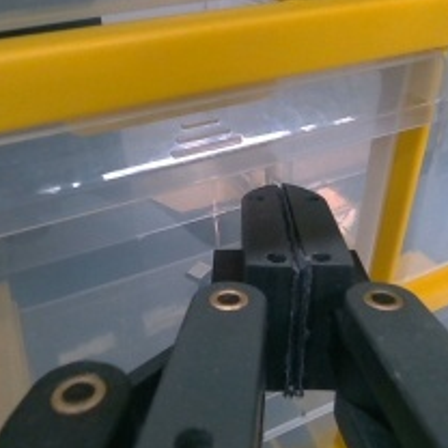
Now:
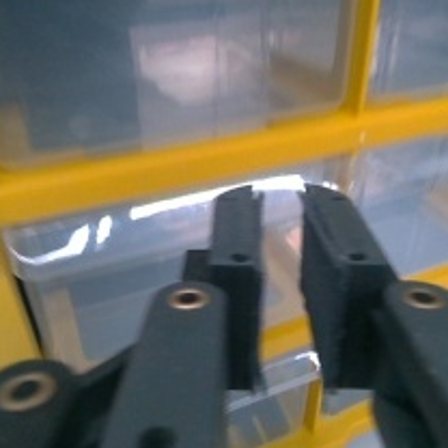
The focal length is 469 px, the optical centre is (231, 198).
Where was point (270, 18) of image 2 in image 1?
out of view
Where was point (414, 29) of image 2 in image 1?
out of view
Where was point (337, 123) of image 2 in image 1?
out of view
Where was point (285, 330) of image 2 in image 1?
hidden
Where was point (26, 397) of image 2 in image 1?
on the gripper
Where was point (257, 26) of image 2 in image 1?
out of view
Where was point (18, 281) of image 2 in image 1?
out of view
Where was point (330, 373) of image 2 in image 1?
on the gripper
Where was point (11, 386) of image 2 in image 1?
on the gripper
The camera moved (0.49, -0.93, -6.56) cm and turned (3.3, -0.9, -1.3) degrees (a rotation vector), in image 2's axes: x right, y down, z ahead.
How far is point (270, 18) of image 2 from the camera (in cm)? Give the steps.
Match in image 1: out of view, so can't triangulate
Depth by eye ~ 13.8 cm
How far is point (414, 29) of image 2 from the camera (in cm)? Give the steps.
Match in image 1: out of view, so can't triangulate
Depth by eye ~ 15.9 cm
